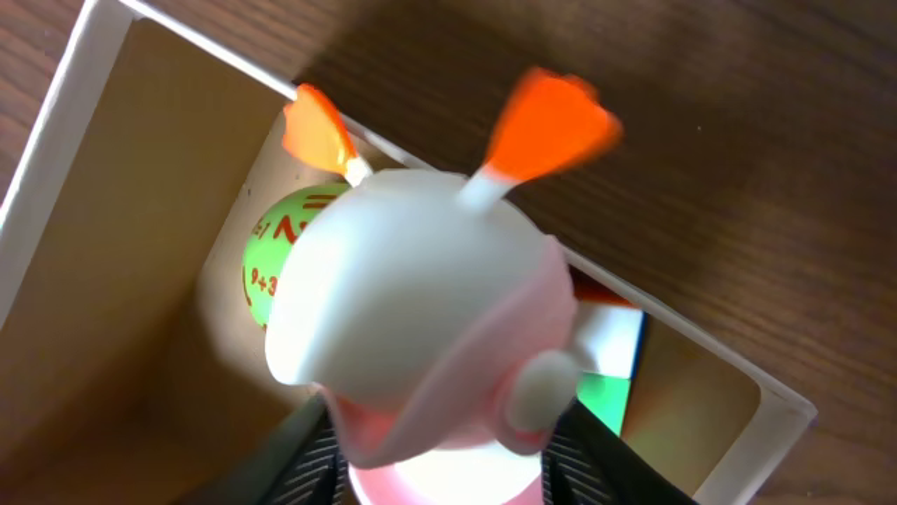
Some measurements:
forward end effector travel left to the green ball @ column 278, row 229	2.5 in
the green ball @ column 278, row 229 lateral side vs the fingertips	left
